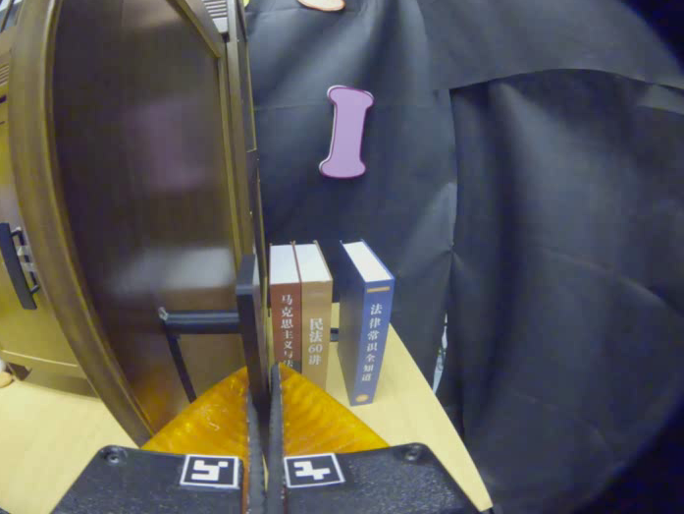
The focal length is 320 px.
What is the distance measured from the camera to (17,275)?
22.5 centimetres

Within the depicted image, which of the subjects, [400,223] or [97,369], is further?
[400,223]

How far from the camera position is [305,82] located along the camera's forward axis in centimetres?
71.8

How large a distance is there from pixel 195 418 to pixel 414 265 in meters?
0.950

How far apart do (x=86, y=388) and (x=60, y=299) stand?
0.581 meters

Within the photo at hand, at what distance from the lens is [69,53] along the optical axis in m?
0.045

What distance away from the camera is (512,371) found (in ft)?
2.275

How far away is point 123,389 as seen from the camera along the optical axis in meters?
0.085

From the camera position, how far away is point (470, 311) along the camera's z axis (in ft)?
2.958

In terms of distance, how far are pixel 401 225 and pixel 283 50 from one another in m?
0.666

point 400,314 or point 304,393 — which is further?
point 400,314

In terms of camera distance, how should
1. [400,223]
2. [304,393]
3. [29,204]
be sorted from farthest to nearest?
[400,223] → [304,393] → [29,204]

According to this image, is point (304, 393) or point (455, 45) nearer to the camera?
point (304, 393)

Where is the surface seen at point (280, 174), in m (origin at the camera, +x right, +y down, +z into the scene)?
(-0.158, -0.249, 0.794)

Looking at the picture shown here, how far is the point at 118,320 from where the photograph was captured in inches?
3.38

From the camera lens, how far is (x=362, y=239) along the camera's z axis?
938mm

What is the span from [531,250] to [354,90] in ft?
2.119

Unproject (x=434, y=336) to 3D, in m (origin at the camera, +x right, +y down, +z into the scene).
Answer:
(0.347, 0.321, 1.080)

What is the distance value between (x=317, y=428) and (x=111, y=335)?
78mm

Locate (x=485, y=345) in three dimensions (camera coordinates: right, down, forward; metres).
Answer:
(0.436, 0.287, 0.826)

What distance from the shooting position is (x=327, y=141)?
0.798 metres

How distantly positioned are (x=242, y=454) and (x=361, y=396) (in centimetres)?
46.2

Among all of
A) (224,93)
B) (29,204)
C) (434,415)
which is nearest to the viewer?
(29,204)
